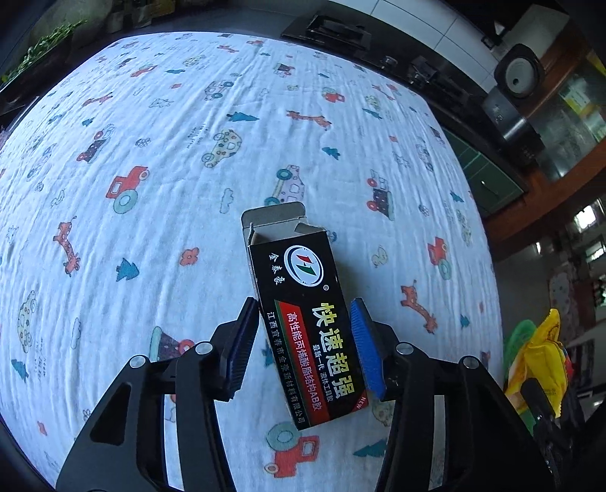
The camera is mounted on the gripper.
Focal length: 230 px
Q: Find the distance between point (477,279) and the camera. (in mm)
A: 214 millimetres
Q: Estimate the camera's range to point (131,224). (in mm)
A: 131 millimetres
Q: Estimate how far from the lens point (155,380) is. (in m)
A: 0.061 metres
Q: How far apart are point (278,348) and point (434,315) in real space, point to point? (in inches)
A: 5.6 inches
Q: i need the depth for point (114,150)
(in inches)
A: 5.8 inches
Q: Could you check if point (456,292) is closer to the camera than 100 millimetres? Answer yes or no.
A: no
